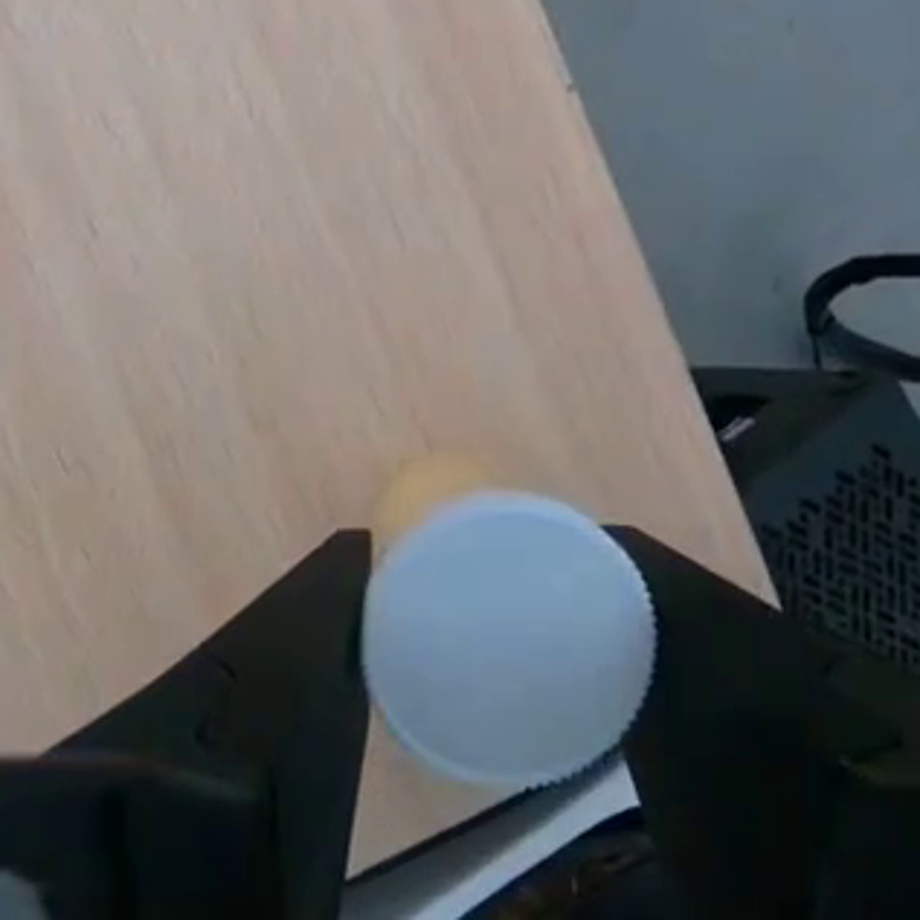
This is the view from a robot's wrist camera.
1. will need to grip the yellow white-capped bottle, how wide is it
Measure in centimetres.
2.6
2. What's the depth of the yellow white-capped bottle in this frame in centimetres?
8.2
